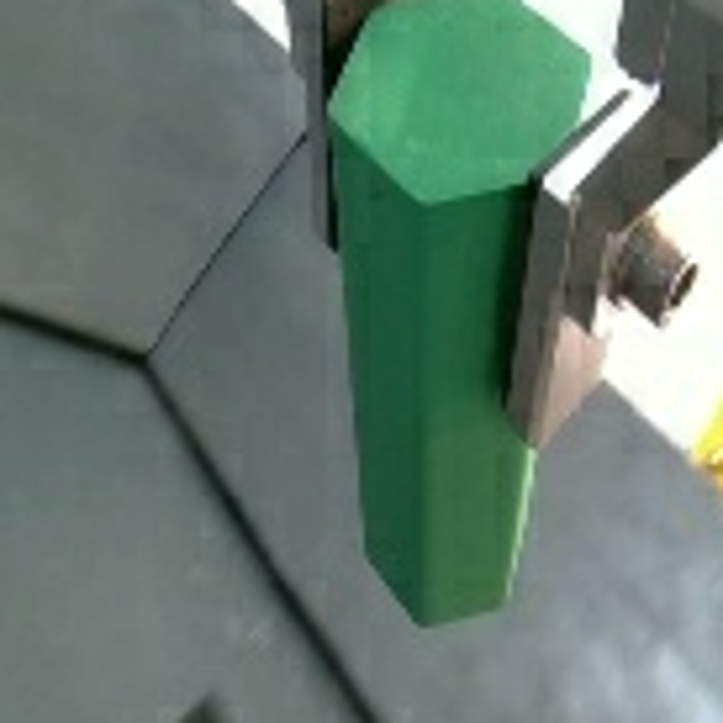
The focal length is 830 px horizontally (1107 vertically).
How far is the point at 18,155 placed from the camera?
0.446 meters

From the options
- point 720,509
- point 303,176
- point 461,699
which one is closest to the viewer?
point 461,699

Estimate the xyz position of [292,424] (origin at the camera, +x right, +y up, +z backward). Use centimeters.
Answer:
(-3.7, -2.7, -45.5)

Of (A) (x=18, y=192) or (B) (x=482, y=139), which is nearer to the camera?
(B) (x=482, y=139)

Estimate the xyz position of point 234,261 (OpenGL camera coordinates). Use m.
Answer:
(-0.080, 0.047, -0.540)

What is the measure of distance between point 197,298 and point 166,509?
154 millimetres

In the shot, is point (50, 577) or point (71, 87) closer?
point (50, 577)

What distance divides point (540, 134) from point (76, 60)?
0.415 meters

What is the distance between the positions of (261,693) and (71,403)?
0.521 ft

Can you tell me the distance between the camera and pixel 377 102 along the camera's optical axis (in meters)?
0.126

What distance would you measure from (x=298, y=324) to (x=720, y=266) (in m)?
0.274

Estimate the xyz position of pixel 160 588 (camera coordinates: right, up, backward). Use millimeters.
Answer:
(-84, -72, -344)

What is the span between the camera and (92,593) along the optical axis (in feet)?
1.027

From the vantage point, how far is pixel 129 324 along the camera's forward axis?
1.604ft

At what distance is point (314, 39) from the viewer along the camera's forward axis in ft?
0.436

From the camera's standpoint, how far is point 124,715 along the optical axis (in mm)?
274

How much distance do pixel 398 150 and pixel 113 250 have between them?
396mm

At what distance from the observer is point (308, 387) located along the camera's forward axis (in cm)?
46.9

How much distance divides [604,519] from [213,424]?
21.3 centimetres

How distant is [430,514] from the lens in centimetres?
16.0

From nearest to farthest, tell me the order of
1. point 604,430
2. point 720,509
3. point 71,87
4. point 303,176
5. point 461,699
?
point 461,699, point 720,509, point 604,430, point 71,87, point 303,176

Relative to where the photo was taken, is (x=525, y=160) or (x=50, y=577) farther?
(x=50, y=577)

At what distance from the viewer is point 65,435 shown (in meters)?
0.390
